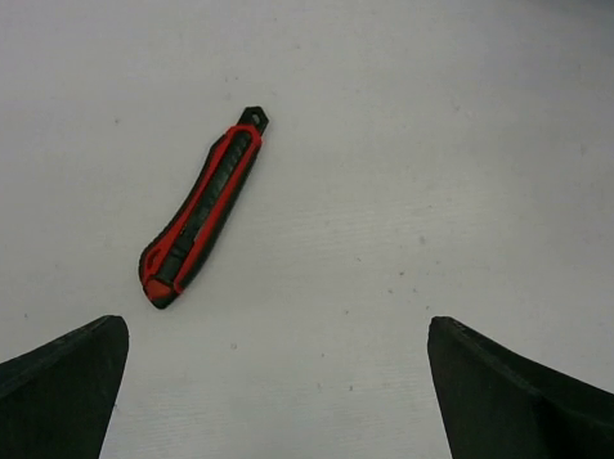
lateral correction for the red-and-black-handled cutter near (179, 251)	Left: 7.5 cm.
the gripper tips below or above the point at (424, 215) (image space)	Below.
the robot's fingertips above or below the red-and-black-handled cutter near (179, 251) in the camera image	Below.
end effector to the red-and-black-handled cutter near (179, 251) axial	15.1 cm.
